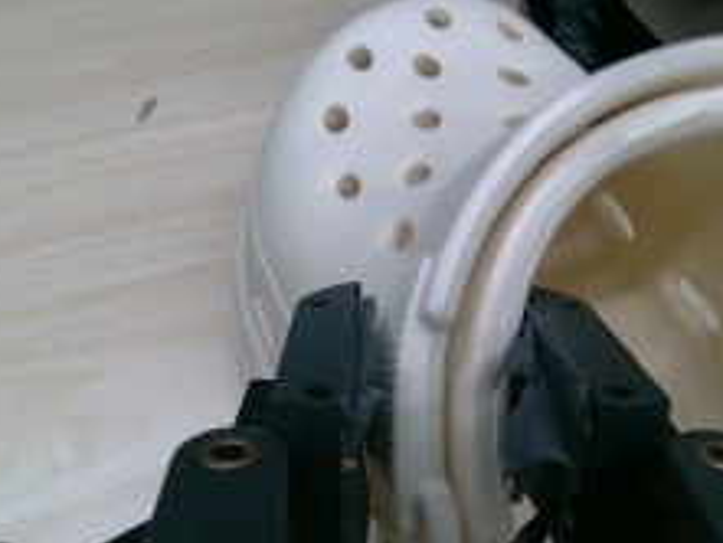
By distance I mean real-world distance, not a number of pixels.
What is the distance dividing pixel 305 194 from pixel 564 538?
9.8 centimetres

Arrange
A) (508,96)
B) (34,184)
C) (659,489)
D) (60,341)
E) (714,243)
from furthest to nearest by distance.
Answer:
(34,184) → (60,341) → (508,96) → (714,243) → (659,489)

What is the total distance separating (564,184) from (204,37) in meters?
0.269

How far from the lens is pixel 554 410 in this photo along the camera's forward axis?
0.270ft

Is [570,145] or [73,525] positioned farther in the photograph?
[73,525]

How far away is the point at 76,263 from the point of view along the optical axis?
0.231 m

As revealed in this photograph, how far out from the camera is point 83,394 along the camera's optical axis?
0.196 meters

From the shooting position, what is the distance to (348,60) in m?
0.178

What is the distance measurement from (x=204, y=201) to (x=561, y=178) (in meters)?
0.180

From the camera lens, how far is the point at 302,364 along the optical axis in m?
0.082

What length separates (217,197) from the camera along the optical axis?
0.246 metres

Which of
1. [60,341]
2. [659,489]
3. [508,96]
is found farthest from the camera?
[60,341]

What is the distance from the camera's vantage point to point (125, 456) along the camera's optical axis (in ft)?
0.598

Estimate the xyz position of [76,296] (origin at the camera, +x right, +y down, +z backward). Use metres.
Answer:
(-0.088, 0.008, -0.221)

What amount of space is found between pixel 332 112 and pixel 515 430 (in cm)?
10.8

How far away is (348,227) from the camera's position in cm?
14.3

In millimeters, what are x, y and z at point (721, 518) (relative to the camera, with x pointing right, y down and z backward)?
(31, 21, -59)

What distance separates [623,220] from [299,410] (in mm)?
121

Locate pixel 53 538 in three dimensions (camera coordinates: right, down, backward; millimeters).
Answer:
(-74, 64, -168)

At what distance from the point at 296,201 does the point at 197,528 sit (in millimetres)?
103

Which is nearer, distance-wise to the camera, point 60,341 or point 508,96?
point 508,96

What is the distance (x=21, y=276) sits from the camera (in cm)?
22.9

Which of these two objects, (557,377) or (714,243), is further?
(714,243)
